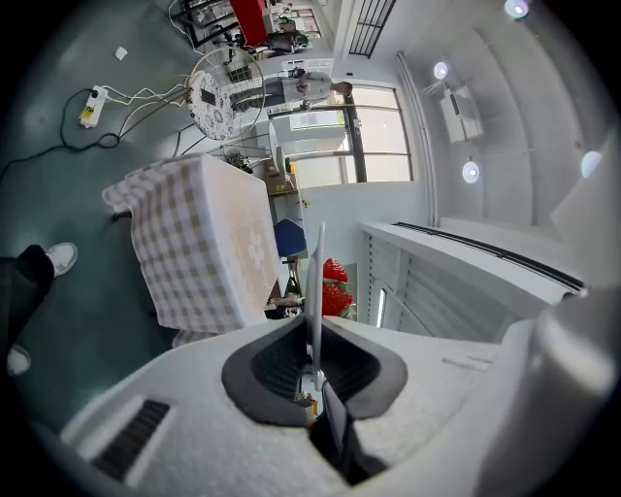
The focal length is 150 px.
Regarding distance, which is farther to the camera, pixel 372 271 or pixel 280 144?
pixel 372 271

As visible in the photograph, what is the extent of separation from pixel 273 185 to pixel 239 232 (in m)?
3.219

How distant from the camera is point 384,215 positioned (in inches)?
163.40

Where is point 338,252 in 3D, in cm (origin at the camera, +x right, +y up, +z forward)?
(84.9, -20.1, 445.3)

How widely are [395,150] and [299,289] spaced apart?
5.255m

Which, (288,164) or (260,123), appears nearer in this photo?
(260,123)

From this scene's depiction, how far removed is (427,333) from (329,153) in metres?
4.978

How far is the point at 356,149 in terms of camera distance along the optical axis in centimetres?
388.7

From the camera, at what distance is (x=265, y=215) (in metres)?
0.872

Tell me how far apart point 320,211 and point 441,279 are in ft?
10.697

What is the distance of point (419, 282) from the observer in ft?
7.417

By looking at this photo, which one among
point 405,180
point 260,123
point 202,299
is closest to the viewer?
point 202,299

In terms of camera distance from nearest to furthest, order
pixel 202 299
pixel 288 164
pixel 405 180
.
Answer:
pixel 202 299
pixel 288 164
pixel 405 180

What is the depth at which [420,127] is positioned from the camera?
3.143 metres

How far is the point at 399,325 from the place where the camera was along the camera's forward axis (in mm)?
2917

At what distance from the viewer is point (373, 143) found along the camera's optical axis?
12.578ft

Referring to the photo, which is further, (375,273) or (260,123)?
(375,273)

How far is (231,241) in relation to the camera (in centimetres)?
46.6

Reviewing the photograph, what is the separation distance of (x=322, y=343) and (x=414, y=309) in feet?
10.739

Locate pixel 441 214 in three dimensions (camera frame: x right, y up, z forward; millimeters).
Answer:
(4163, 1026, 3677)

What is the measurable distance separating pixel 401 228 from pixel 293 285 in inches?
118.39

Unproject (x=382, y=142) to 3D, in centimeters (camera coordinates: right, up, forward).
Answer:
(230.0, 332.6, 381.8)

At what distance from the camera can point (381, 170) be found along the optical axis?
13.276 ft
